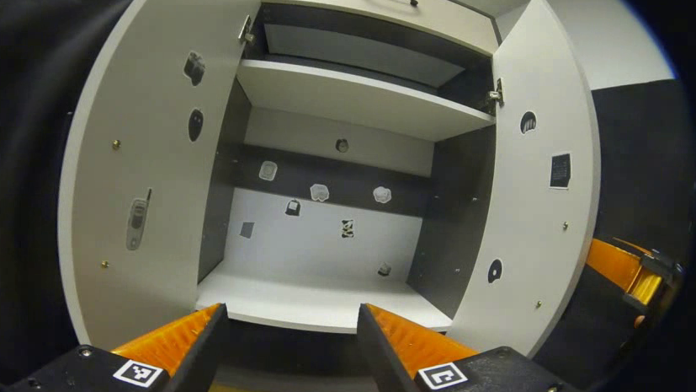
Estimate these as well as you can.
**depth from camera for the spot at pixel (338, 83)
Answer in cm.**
40.7 cm

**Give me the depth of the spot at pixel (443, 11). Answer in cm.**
38.7 cm

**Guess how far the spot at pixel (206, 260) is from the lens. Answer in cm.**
43.2 cm

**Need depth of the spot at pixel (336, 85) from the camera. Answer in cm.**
41.4 cm

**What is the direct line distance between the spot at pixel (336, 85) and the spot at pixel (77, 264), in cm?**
43.6 cm

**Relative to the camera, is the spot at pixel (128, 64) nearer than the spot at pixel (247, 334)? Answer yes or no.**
yes

